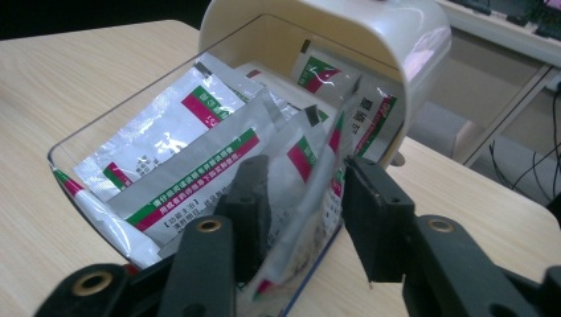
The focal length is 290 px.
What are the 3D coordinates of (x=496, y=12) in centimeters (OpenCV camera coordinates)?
(103.5, -70.0, 135.6)

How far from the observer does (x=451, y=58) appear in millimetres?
1258

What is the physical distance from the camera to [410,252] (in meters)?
0.07

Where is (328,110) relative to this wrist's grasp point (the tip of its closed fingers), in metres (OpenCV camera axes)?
(0.022, -0.039, 0.069)

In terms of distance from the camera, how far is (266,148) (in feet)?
0.39

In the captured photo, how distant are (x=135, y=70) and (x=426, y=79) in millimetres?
426

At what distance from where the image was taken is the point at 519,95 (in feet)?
3.97

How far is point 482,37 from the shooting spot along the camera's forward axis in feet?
3.85

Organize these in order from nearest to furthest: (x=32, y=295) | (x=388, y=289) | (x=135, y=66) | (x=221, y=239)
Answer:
1. (x=221, y=239)
2. (x=32, y=295)
3. (x=388, y=289)
4. (x=135, y=66)

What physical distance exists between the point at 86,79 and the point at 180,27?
0.28 metres

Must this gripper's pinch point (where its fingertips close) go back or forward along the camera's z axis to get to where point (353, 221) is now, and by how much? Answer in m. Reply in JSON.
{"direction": "back", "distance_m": 0.021}

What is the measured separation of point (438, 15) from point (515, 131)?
1.47 metres

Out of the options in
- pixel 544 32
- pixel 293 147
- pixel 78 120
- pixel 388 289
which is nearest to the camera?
pixel 293 147

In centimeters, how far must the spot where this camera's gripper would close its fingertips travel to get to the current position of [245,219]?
4.3

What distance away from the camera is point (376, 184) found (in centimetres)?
8.1

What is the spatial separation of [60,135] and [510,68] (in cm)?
152.4

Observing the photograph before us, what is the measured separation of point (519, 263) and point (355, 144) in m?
0.30

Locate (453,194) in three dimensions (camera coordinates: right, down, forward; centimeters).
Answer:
(24.3, 5.0, 39.9)

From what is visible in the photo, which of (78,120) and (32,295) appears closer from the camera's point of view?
(32,295)

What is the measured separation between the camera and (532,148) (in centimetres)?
130.0

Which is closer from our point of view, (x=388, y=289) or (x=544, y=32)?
(x=388, y=289)

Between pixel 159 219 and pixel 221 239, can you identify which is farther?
pixel 159 219

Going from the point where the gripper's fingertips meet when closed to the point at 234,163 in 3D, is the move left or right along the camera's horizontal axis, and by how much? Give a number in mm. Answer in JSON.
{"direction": "left", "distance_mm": 27}

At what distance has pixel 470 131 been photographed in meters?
1.57

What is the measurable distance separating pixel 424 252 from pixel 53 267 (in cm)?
25.8

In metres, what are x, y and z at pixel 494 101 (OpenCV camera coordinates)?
(0.959, -0.261, 1.270)

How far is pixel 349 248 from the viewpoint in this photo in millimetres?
290
